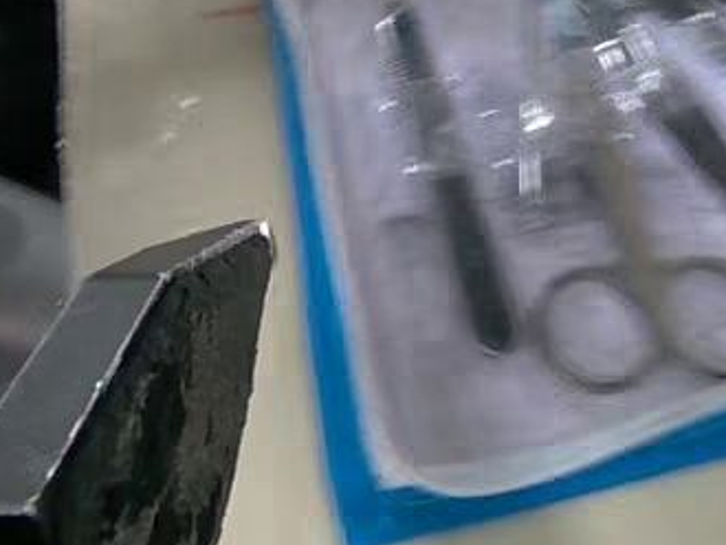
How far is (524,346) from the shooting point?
16.0cm

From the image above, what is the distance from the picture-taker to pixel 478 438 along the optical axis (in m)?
0.151

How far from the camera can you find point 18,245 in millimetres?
398

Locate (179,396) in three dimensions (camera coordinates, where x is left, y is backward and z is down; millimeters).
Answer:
(15, -76, 10)

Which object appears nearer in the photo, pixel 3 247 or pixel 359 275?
pixel 359 275

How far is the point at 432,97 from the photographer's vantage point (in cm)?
20.3

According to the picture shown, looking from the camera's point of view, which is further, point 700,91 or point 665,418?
point 700,91

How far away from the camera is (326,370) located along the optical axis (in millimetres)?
164

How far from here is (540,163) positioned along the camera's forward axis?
0.606 feet

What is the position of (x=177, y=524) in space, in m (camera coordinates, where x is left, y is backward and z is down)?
(0.015, -0.076, 0.020)

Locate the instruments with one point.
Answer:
(713, 150)

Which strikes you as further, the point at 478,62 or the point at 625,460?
the point at 478,62

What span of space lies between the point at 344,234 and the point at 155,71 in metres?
0.081

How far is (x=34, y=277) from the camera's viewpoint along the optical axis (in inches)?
15.59

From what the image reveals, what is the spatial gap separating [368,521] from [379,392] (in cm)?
2.3

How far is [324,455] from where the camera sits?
6.07 inches

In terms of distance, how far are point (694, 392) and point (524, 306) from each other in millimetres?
35

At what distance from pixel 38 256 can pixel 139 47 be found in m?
0.195
